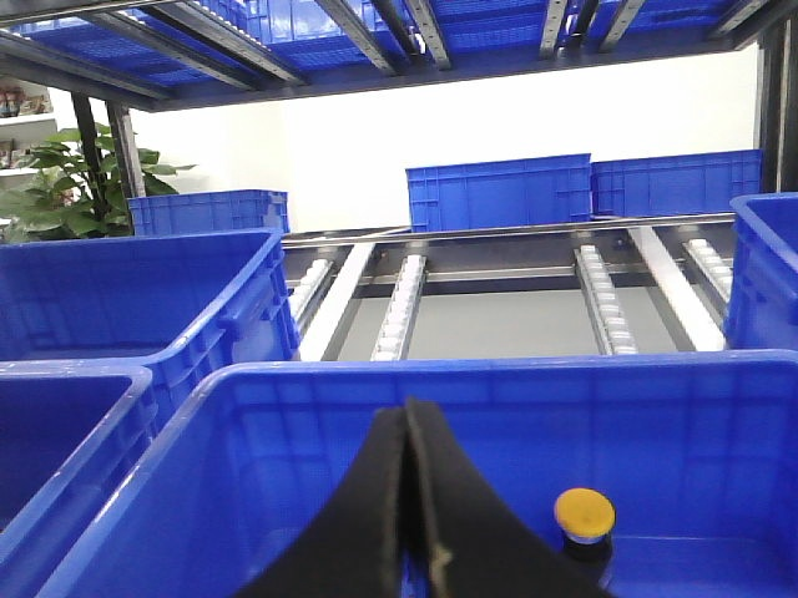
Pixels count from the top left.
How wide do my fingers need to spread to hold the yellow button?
about 1.5 inches
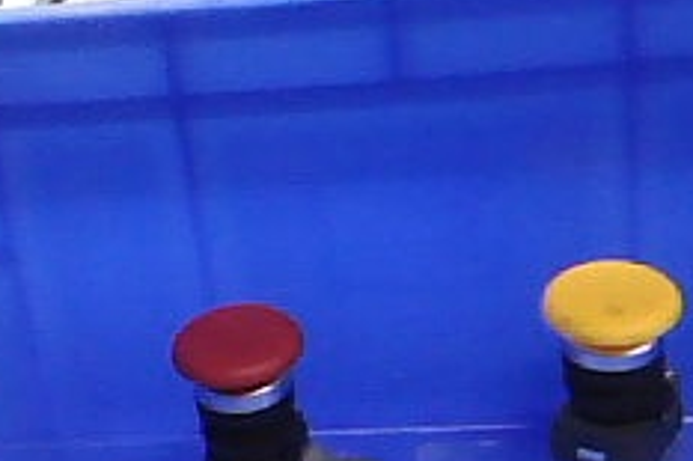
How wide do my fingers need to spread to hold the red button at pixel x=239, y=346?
about 1.5 inches
